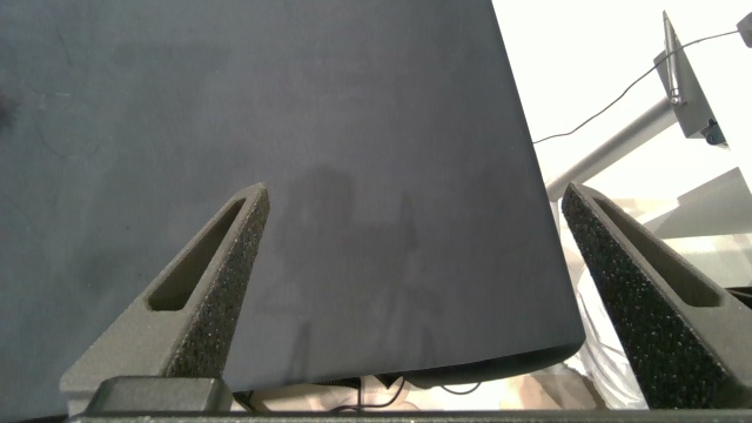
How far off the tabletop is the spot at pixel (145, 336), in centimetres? ~26.1 cm
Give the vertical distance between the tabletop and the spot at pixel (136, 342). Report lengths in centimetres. ~26.1 cm
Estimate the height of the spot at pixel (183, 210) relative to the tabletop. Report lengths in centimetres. ~0.0 cm
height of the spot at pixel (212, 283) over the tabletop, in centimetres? ~25.3 cm
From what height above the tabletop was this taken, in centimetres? ~33.9 cm
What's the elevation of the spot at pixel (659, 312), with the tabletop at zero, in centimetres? ~26.5 cm
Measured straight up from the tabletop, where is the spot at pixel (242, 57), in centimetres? ~0.0 cm
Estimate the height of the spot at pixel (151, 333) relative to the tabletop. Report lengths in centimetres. ~26.0 cm
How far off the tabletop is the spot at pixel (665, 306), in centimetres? ~26.7 cm
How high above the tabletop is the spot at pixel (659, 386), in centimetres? ~25.9 cm
